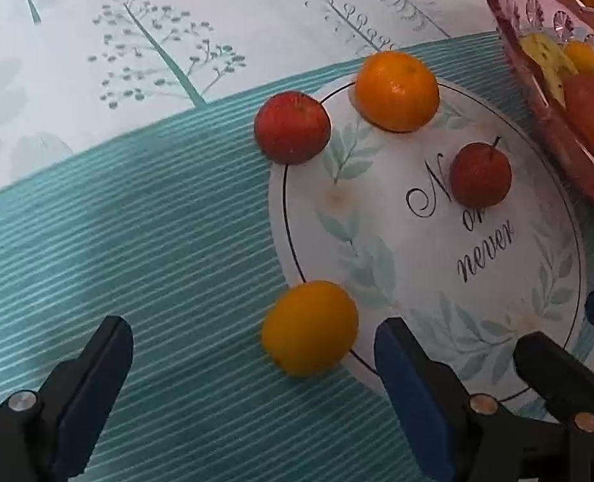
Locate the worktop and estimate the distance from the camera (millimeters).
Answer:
[123, 45], 198 millimeters

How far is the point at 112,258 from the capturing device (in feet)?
0.49

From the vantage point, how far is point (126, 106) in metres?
0.18

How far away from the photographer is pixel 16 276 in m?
0.14

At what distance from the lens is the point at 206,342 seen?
145 millimetres

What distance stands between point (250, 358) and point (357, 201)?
87 mm

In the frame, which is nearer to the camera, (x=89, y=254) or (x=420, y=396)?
(x=420, y=396)

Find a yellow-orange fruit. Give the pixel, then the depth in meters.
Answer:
[309, 327], 0.127 meters

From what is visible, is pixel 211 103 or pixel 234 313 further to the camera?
pixel 211 103

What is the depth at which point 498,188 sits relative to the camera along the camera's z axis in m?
0.18

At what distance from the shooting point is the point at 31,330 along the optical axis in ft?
0.43

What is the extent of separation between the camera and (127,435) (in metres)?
0.12

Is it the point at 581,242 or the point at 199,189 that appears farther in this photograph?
the point at 581,242

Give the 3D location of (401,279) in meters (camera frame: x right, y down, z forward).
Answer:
(0.047, 0.017, 0.173)

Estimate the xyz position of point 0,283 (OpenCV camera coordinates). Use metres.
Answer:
(-0.126, 0.020, 0.133)

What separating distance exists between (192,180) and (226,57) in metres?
0.09

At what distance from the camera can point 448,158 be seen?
0.21 metres

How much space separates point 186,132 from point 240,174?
0.04m

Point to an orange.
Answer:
[397, 91]
